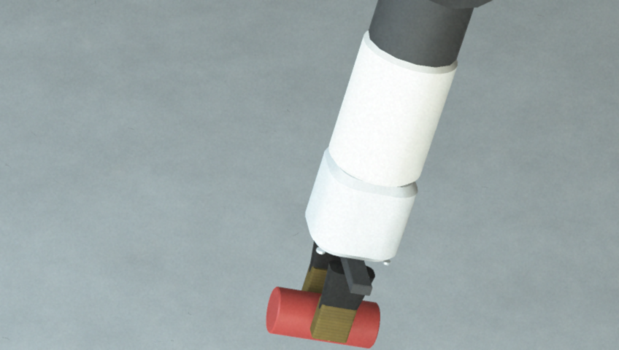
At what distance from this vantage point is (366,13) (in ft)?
6.50

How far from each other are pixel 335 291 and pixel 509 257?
505mm

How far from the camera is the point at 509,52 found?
193.2 centimetres

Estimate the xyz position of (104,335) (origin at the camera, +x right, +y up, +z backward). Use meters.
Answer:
(-0.145, -0.114, -1.570)

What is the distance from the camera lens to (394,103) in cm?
113.6

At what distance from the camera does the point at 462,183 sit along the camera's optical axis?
1.75 metres

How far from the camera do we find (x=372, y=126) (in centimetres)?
114.4

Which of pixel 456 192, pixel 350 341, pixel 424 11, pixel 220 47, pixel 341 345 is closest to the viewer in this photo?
pixel 424 11

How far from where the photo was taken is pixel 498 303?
162.2 centimetres

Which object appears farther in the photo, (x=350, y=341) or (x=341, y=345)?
(x=341, y=345)

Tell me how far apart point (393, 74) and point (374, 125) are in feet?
0.10

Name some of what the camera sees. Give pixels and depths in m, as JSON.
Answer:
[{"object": "cylinder", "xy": [301, 312], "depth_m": 1.208}]

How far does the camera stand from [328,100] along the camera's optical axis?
6.075ft

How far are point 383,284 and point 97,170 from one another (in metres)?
0.26

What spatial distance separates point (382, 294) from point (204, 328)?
0.453ft

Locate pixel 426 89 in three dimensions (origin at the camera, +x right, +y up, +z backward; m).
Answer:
(0.060, 0.044, -1.134)

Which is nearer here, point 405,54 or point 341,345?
point 405,54

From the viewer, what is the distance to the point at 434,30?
1.12 meters
